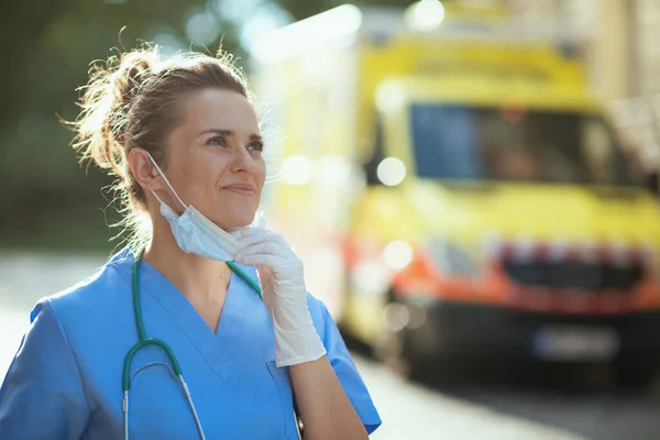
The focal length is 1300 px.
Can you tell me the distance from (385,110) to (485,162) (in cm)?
94

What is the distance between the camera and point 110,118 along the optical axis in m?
3.10

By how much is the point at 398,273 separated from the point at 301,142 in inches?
127

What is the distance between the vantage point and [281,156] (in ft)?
43.9

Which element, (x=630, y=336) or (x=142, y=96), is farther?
(x=630, y=336)

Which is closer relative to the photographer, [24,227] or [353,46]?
[353,46]

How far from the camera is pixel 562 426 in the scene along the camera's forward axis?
8117 mm

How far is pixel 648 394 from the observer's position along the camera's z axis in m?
9.78

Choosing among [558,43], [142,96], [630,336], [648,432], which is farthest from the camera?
[558,43]

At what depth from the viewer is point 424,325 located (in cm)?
946

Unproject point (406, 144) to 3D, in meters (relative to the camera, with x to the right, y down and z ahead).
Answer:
(0.59, -0.58, 10.10)

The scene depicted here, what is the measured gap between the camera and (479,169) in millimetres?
10086

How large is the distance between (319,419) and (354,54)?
337 inches

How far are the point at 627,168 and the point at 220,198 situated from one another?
7.99 m

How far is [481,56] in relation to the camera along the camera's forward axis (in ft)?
38.4

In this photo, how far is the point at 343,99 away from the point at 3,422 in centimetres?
884

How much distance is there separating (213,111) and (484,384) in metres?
7.35

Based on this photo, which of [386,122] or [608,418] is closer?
[608,418]

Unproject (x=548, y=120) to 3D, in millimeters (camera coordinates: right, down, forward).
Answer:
(1774, -809, 10594)

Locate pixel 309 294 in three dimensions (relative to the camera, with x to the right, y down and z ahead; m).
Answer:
(-0.05, 0.17, 3.05)

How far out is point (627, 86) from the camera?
18.3m

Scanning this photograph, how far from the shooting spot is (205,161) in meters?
2.91

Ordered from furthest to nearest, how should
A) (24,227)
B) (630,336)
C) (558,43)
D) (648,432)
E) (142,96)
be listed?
(24,227) → (558,43) → (630,336) → (648,432) → (142,96)
